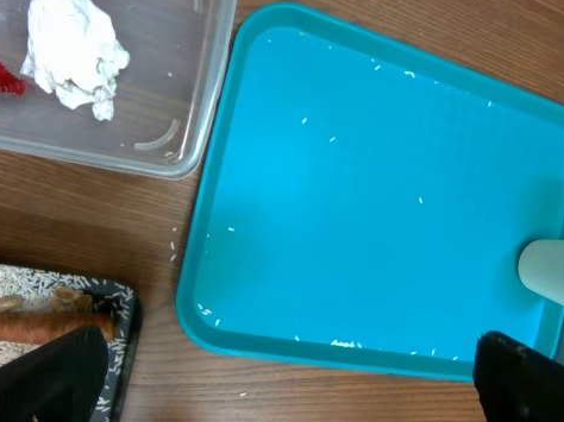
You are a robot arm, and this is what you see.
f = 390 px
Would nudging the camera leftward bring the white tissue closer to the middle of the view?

yes

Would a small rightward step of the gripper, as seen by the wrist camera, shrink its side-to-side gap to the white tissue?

no

